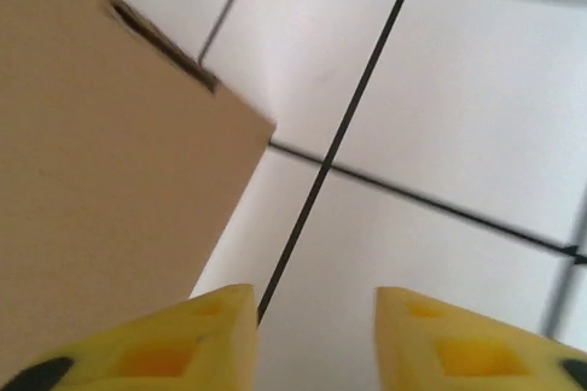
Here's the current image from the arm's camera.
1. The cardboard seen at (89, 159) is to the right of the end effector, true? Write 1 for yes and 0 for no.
0
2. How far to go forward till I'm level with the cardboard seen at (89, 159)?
approximately 0.061 meters
